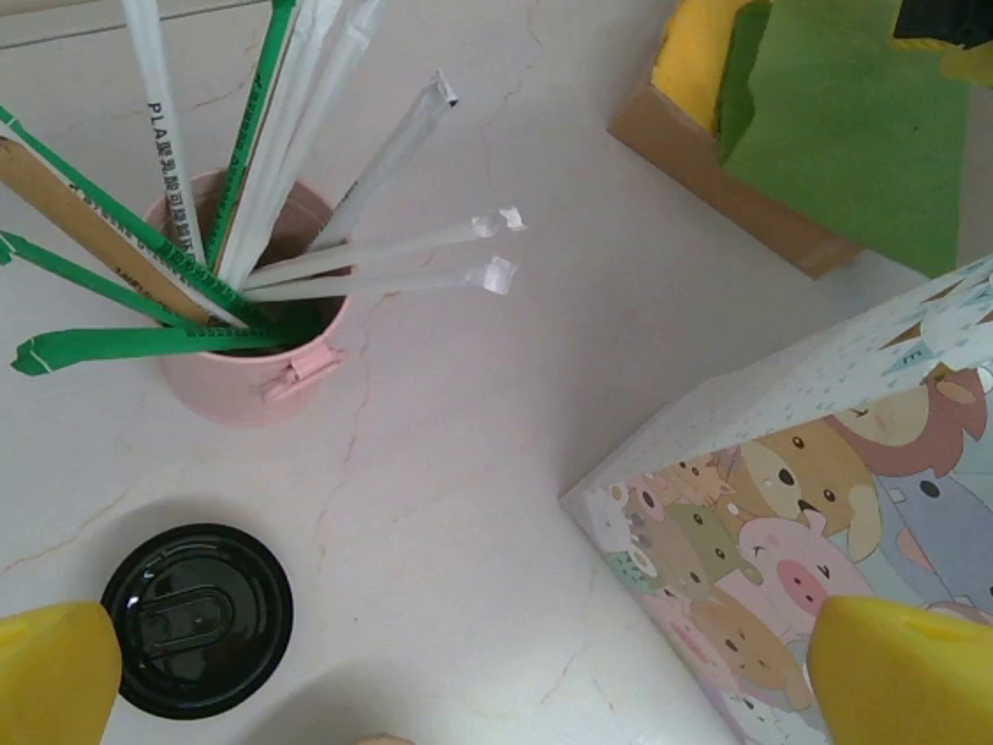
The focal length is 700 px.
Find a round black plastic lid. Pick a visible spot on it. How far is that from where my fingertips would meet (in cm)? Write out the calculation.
Where the fingertips would meet: pixel (461, 635), depth ≈ 9.4 cm
Round black plastic lid: pixel (196, 619), depth ≈ 34.4 cm
Forward = object depth − fingertip depth = 34.4 − 9.4 = 25.0 cm
Right of the fingertips ≈ -12.8 cm
Down from the fingertips ≈ 8.6 cm
Straight-line distance = √(forward² + right² + down²) = √(25.0² + (-12.8)² + 8.6²) = 29.4 cm
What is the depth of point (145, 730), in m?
0.332
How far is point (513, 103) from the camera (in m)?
0.510
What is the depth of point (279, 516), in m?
0.378
